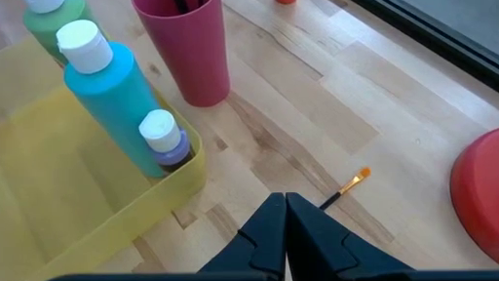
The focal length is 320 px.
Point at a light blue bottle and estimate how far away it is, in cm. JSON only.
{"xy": [104, 79], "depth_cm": 20.8}
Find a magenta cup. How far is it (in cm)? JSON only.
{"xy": [187, 34], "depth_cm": 27.0}
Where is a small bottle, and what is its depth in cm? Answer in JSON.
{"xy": [166, 138], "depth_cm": 23.1}
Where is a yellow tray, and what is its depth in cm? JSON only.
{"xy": [59, 201], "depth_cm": 32.2}
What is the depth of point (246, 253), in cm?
6.6
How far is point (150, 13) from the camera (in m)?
0.297
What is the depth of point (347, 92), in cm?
36.6
